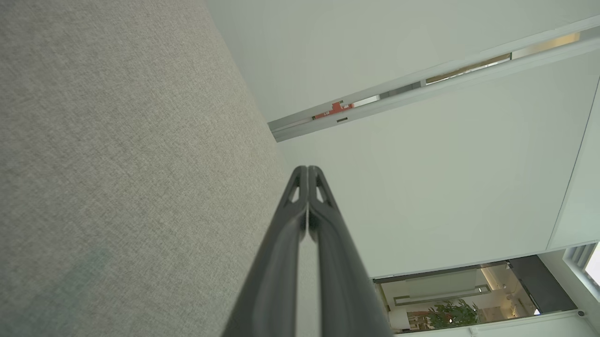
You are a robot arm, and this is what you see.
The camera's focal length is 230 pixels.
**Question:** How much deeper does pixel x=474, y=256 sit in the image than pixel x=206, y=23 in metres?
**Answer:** About 0.733 m.

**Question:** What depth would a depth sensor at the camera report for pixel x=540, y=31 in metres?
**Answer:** About 0.568 m.

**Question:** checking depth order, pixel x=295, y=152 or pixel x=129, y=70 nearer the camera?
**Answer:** Pixel x=129, y=70.

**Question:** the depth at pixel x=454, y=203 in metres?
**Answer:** About 0.897 m.

